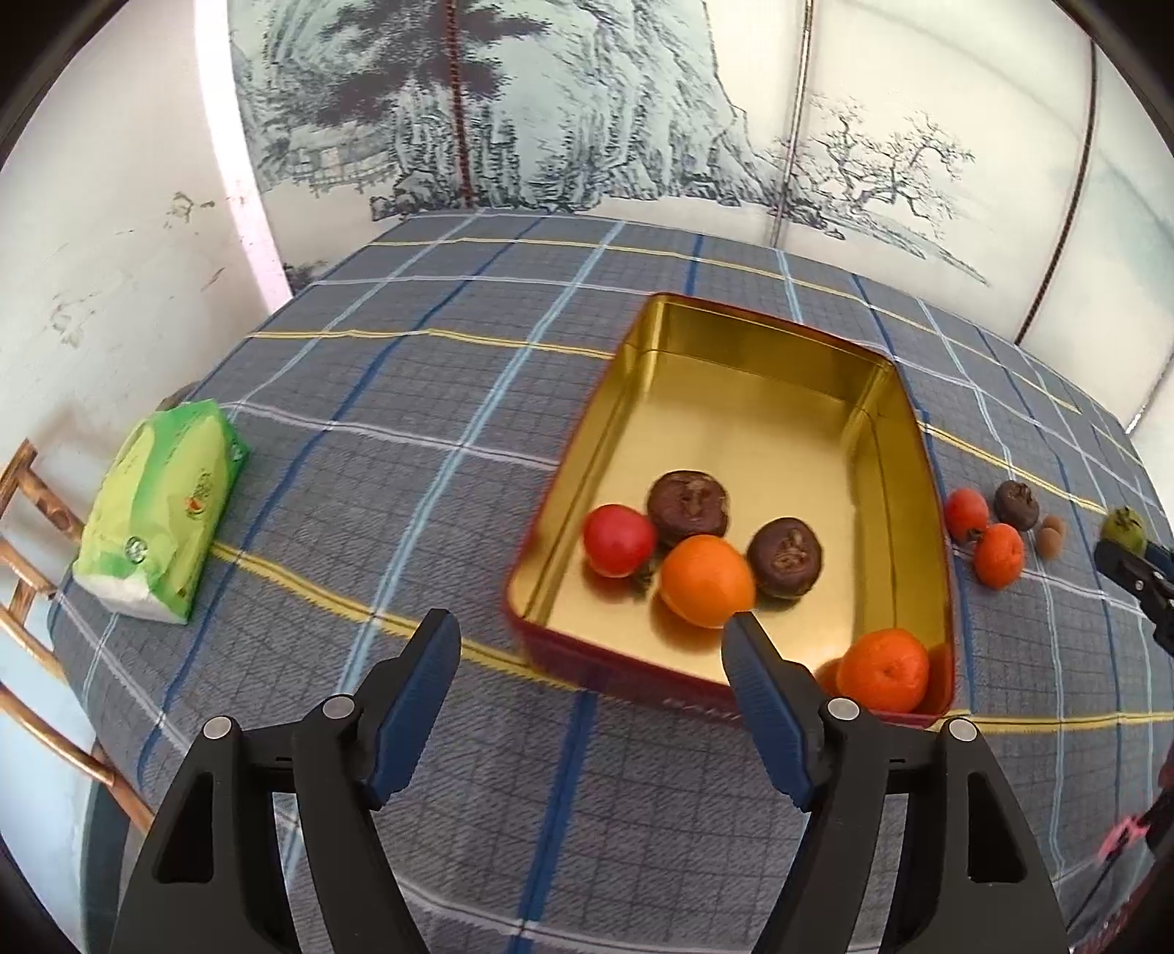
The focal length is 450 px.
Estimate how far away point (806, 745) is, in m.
0.063
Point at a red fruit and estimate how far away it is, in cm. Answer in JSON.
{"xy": [968, 514], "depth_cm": 19.8}
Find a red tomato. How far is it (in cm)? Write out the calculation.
Pixel: (617, 534)
Edge pixels: (583, 541), (656, 541)
Apparent span = 656 - 583 = 73 px
True span ≈ 3.1 cm
Depth = focal length · true span / apparent span = 450 · 3.1 / 73 = 19.1 cm
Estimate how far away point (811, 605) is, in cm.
19.4
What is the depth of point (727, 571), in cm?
16.8
